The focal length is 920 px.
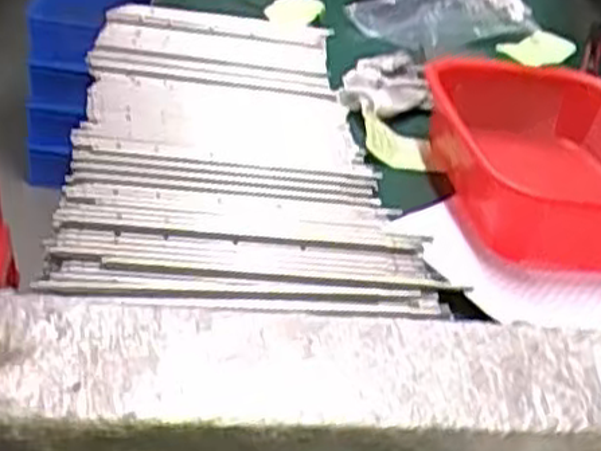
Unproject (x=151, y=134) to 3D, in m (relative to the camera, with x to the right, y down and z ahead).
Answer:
(-0.144, -0.088, 0.893)

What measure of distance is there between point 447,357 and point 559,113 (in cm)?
47.4

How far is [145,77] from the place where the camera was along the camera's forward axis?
968mm

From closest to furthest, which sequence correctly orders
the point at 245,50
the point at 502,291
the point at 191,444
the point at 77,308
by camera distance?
1. the point at 191,444
2. the point at 77,308
3. the point at 502,291
4. the point at 245,50

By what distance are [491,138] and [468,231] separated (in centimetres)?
20.0

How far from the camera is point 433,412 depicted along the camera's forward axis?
52.2 centimetres

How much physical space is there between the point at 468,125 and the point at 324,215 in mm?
280

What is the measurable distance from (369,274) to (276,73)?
1.479ft

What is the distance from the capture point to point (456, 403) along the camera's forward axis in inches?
20.84

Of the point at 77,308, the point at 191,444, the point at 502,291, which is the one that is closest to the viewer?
the point at 191,444

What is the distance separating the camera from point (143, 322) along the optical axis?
1.787 ft

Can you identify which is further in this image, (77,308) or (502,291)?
(502,291)

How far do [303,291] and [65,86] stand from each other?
1523mm

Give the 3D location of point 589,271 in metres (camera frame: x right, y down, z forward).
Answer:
(0.239, 0.038, 0.759)

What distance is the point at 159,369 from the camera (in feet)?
1.69

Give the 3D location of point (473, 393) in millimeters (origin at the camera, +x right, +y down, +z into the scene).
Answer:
(103, 100, 543)

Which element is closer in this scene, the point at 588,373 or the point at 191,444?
the point at 191,444

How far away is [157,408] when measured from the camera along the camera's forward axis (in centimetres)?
50.0

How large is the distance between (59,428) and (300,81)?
63.4cm

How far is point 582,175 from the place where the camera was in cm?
99.2

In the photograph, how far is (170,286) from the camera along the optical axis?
0.59 meters

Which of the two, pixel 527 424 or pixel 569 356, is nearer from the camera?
pixel 527 424

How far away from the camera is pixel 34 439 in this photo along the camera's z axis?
0.47 meters
